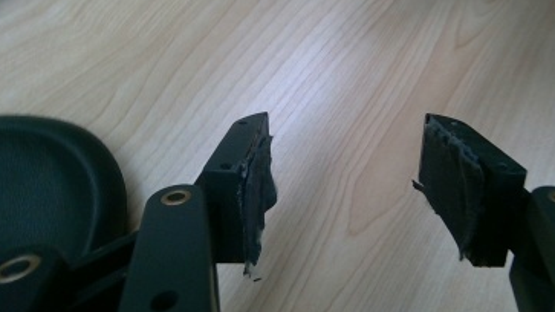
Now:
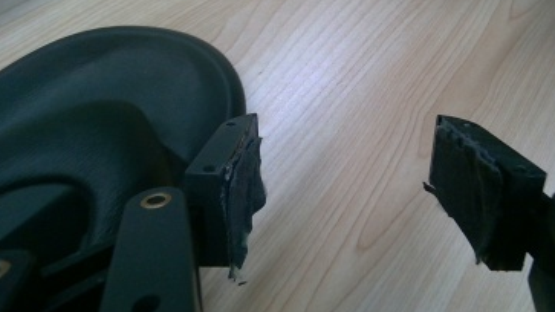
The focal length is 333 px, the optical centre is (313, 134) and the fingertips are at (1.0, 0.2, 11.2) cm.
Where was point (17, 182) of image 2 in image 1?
out of view
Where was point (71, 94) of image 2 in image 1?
out of view
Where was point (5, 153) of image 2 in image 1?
out of view
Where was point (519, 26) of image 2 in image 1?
[467, 55]
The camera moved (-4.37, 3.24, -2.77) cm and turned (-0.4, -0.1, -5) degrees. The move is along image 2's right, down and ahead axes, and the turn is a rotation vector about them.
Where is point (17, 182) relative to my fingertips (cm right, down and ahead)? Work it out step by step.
In image 1: out of view, so can't triangulate
Depth by eye ≈ 10.3 cm
Right of the camera = (x − centre x) × depth / focal length = (17 − 313) × 10.3 / 333 = -9.2 cm
Down from the camera = (y − centre y) × depth / focal length = (182 − 134) × 10.3 / 333 = 1.5 cm
Offset = (right, down, depth) − fingertips = (-9.2, 1.5, 10.3) − (1.0, 0.2, 11.2) = (-10.2, 1.3, -0.9) cm
Between the fingers? no
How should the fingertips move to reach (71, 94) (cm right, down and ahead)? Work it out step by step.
In image 1: out of view, so can't triangulate
Depth by eye ≈ 14.8 cm
Right of the camera = (x − centre x) × depth / focal length = (71 − 313) × 14.8 / 333 = -10.8 cm
Down from the camera = (y − centre y) × depth / focal length = (94 − 134) × 14.8 / 333 = -1.8 cm
Offset = (right, down, depth) − fingertips = (-10.8, -1.8, 14.8) − (1.0, 0.2, 11.2) = (-11.8, -2.0, 3.6) cm
Between the fingers? no
